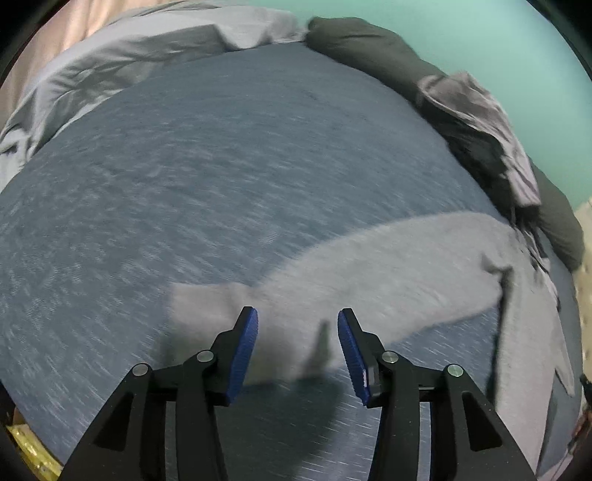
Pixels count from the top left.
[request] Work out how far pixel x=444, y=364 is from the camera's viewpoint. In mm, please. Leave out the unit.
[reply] 185
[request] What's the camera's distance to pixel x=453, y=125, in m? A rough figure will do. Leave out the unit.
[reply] 0.49
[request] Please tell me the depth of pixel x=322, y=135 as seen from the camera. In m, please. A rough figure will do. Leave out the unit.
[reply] 0.30
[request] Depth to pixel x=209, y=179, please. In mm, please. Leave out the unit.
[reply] 203
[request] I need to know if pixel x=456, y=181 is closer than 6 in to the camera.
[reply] Nope.
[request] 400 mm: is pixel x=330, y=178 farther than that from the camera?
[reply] Nope.
